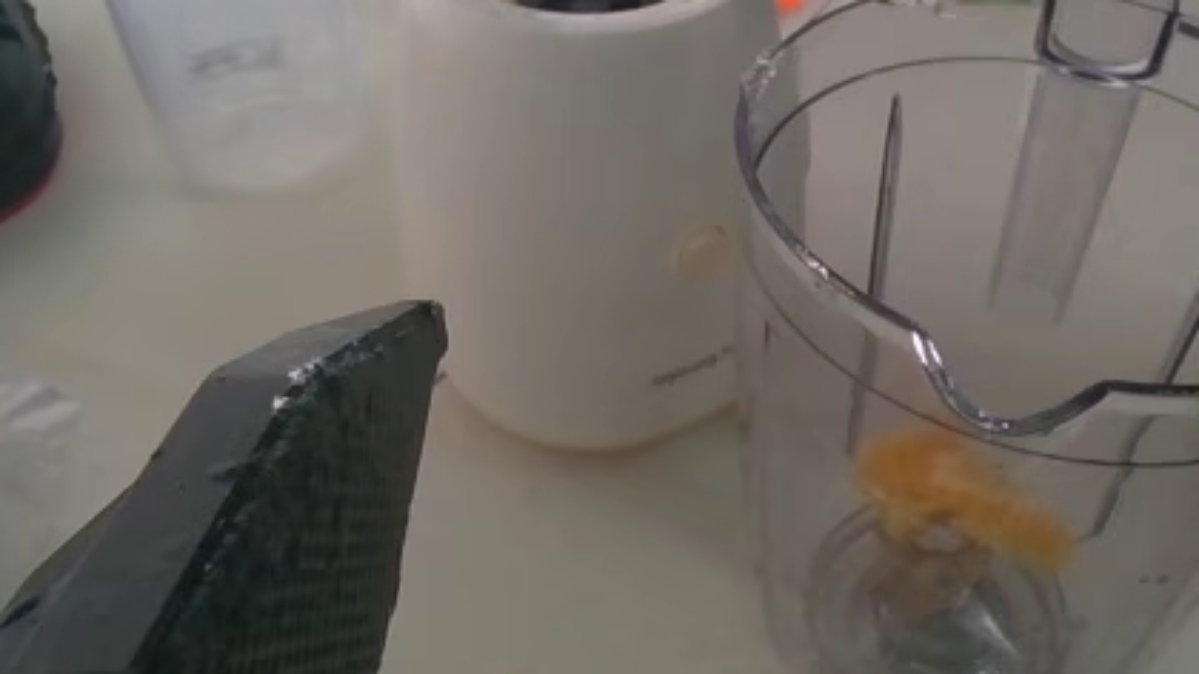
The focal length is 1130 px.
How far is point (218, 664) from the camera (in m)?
0.060
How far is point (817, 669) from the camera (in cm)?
30.8
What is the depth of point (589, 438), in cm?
36.6
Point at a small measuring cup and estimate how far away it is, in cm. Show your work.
Position in the image: (266, 89)
Opposite edges: (130, 54), (344, 1)
Span in pixels = sqrt((344 - 130)**2 + (54 - 1)**2) = 220 px
True span ~ 8.5 cm
Distance = focal length * true span / span in pixels = 1130 * 8.5 / 220 = 43.7 cm
